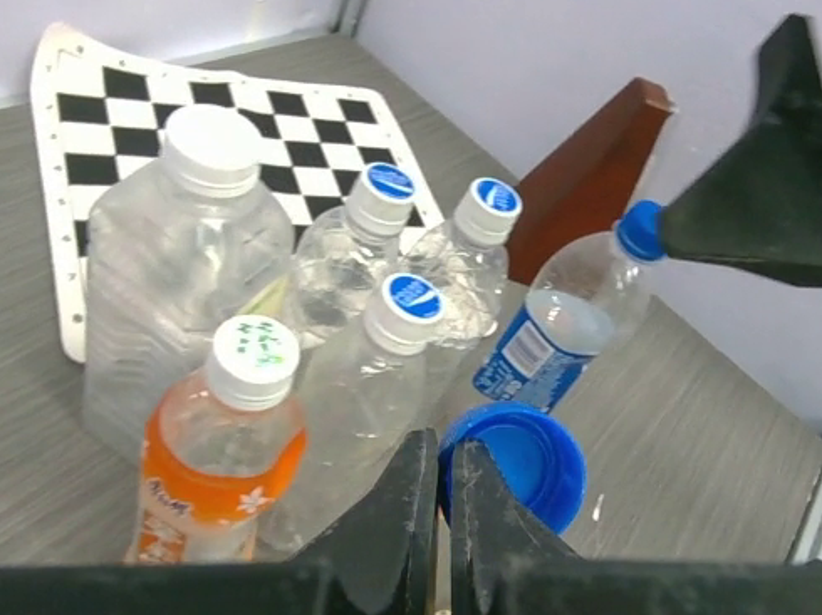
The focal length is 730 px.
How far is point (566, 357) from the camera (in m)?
0.446
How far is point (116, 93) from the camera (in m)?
0.619
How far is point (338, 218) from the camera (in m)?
0.367
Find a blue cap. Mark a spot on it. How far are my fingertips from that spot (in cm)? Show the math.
Where the fingertips would meet: pixel (437, 451), depth ≈ 14.9 cm
Blue cap: pixel (539, 459), depth ≈ 14.7 cm
Forward = object depth - fingertip depth = 14.7 - 14.9 = -0.2 cm
Right of the fingertips ≈ 2.1 cm
Down from the fingertips ≈ 0.1 cm
Total distance = √(forward² + right² + down²) = √((-0.2)² + 2.1² + 0.1²) = 2.1 cm
